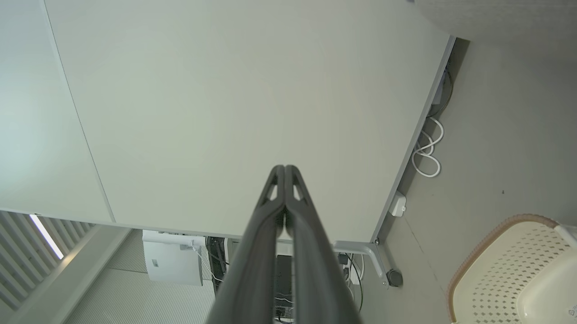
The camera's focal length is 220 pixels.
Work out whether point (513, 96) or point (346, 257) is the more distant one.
Point (346, 257)

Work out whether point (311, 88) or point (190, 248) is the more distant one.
Point (190, 248)

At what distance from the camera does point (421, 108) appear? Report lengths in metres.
Around 0.705 m

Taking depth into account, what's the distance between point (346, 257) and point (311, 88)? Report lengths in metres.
Around 1.202 m

